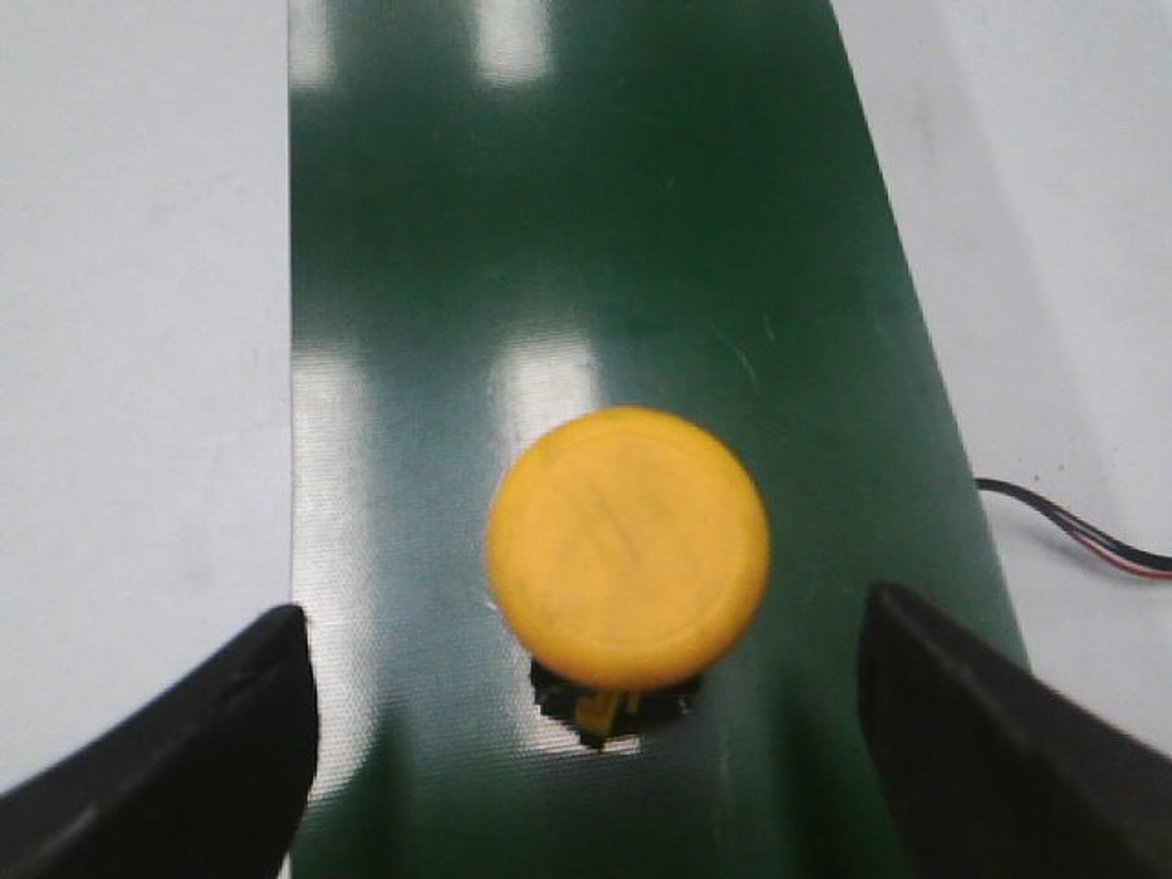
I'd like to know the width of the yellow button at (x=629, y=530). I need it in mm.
roughly 26 mm
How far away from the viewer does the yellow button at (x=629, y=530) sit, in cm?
The camera is 8.3 cm from the yellow button at (x=629, y=530).
